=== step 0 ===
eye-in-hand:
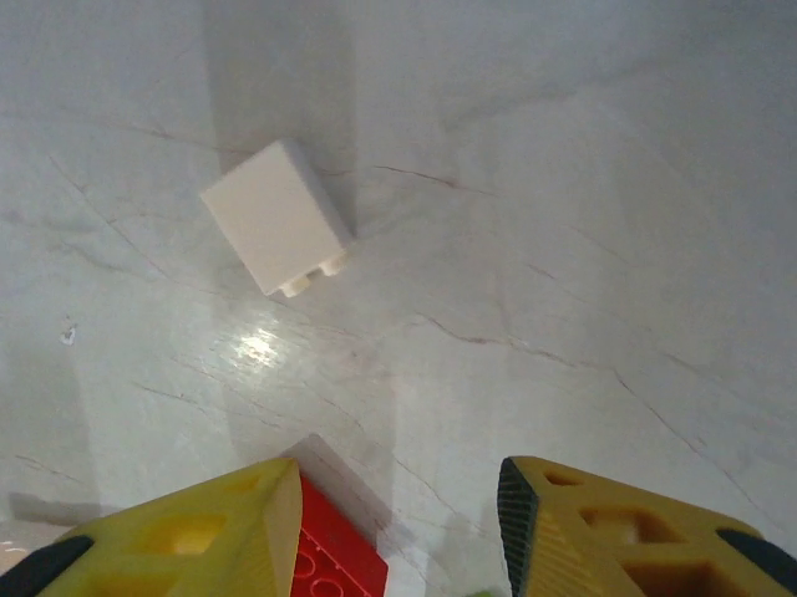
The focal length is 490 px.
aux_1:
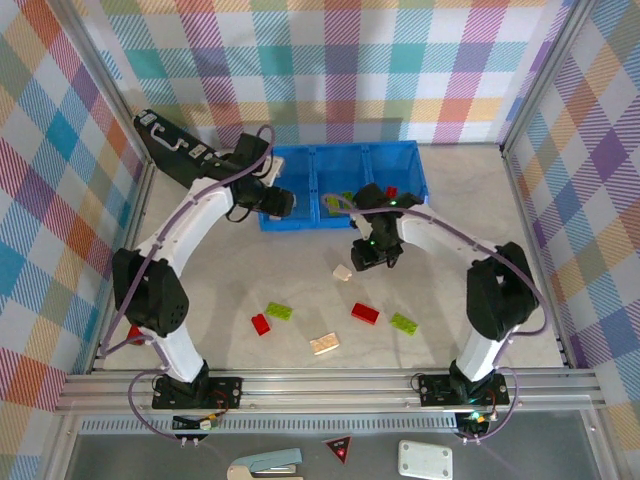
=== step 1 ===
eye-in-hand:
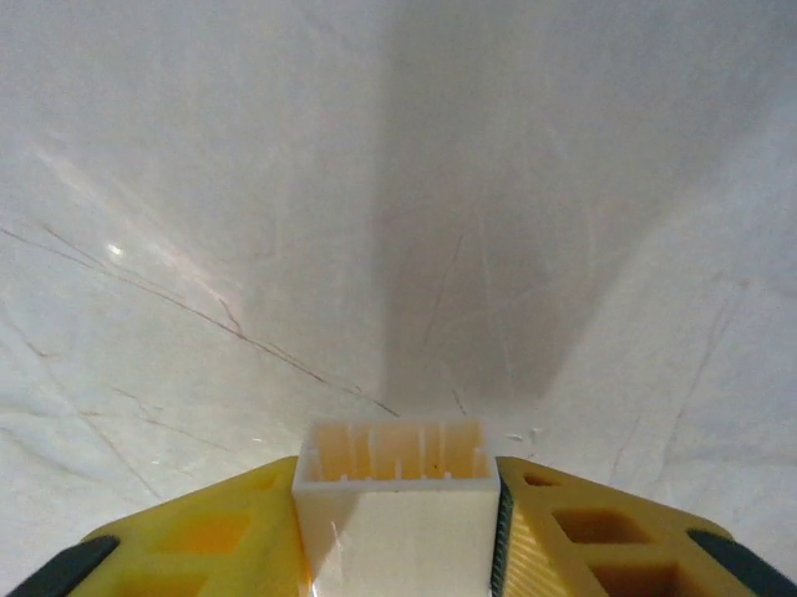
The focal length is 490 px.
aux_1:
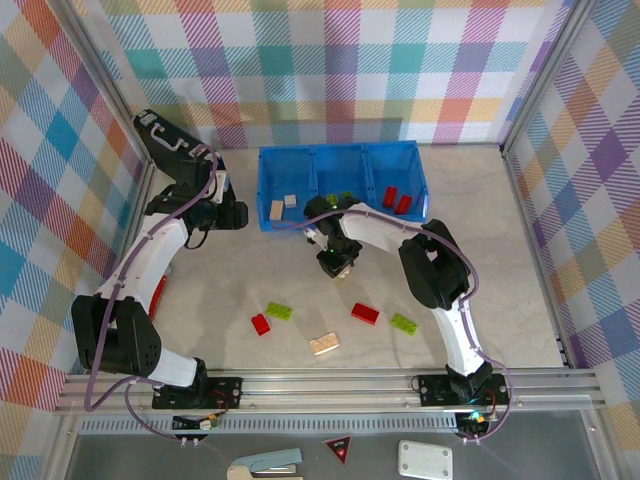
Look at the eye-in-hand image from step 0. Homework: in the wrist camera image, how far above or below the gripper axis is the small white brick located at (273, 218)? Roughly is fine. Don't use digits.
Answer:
up by three centimetres
